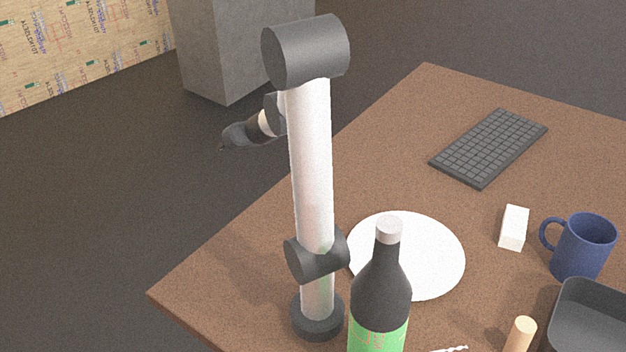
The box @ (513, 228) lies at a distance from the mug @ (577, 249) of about thirteen centimetres.
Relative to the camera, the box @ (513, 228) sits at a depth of ninety-one centimetres.
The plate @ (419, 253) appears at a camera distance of ninety-one centimetres.
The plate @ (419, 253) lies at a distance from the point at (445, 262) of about five centimetres.
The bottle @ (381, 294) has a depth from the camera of fifty-nine centimetres.
